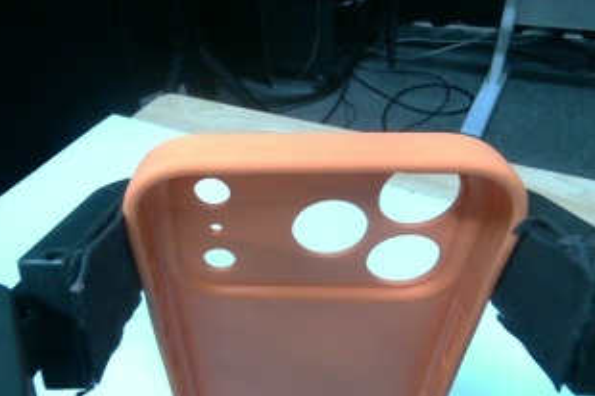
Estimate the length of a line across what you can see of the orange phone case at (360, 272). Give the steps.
Actual size ≈ 7.1 cm
Edge pixels: (141, 272), (499, 272)
Size in the image = 499 - 141 = 358 px
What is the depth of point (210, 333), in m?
0.101
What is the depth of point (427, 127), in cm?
147.6
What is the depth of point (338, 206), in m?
0.379
